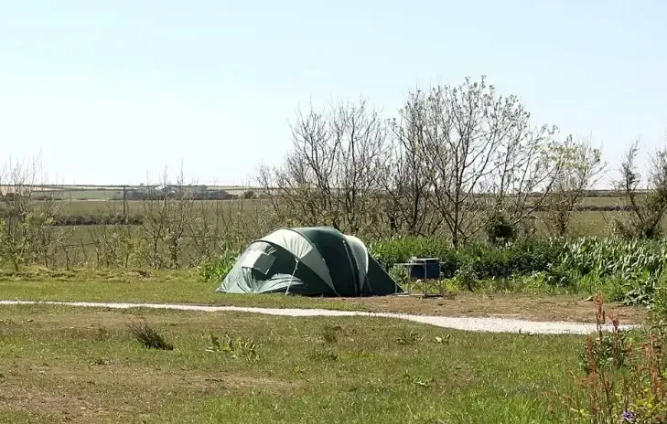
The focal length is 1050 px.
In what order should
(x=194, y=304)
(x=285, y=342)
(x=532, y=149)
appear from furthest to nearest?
(x=532, y=149)
(x=194, y=304)
(x=285, y=342)

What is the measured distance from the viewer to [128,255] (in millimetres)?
43935

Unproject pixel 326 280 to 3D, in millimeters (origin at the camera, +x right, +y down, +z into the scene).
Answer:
(-208, 1928, 29445)

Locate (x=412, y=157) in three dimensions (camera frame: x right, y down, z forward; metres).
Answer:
(3.10, -2.15, 42.67)

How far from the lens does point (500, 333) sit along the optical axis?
769 inches

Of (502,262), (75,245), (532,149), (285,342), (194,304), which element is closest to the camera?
(285,342)

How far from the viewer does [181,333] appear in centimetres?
1894

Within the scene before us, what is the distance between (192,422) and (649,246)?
2301 cm

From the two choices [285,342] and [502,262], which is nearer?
[285,342]

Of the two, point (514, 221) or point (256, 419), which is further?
point (514, 221)

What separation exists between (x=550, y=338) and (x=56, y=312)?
10.8 metres

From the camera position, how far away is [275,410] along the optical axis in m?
11.6

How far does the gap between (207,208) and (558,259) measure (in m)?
26.8

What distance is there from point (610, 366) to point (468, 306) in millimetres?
14564

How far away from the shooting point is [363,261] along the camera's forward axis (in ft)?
99.6

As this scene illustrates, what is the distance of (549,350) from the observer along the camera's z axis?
1666 cm

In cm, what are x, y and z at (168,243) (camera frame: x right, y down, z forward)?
(-759, 145, 4821)

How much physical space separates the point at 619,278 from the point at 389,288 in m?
6.23

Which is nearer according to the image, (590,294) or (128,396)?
(128,396)

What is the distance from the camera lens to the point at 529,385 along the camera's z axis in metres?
13.0

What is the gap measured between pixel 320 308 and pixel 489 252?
27.8 feet

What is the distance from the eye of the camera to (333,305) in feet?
85.2

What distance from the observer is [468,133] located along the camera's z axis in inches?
1658
